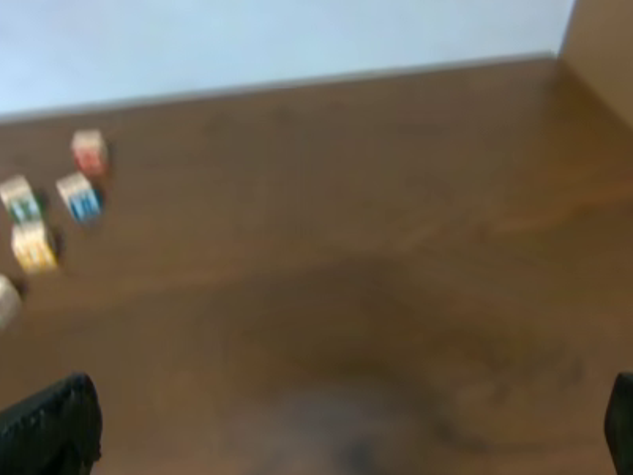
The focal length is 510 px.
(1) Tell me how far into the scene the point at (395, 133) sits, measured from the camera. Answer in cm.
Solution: 66.3 cm
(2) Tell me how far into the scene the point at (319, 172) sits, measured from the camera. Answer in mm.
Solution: 613 mm
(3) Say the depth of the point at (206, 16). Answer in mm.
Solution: 659 mm
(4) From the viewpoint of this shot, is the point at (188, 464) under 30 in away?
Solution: yes
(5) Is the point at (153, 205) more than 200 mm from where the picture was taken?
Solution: yes
